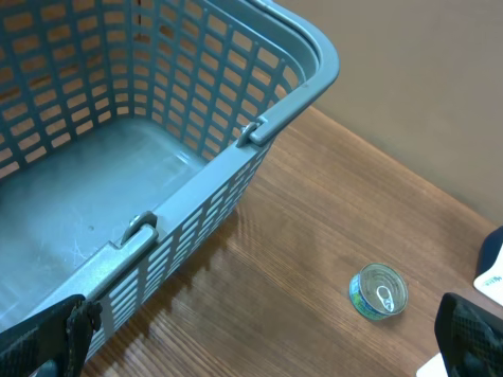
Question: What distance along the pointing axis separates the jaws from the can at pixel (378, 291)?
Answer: ~295 mm

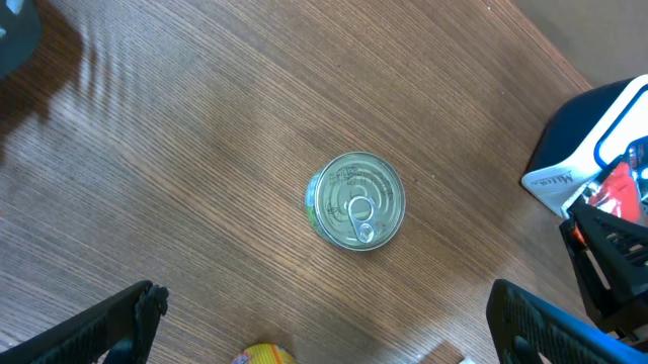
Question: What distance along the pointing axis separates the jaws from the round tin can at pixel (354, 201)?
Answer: ~149 mm

